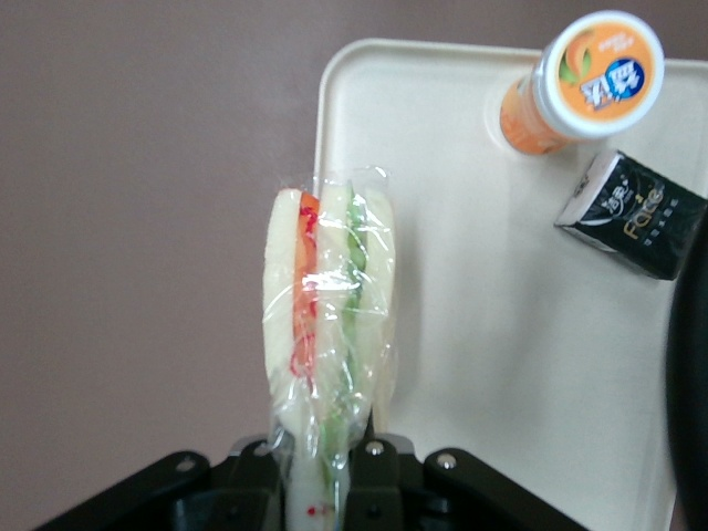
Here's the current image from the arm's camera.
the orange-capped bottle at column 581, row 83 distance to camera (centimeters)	19.3
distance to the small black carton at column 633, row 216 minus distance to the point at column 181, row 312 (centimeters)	-5.0
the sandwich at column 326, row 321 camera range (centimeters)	13.0
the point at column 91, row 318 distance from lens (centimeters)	30.4
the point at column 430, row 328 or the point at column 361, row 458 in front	point at column 361, row 458
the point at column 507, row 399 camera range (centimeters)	29.6
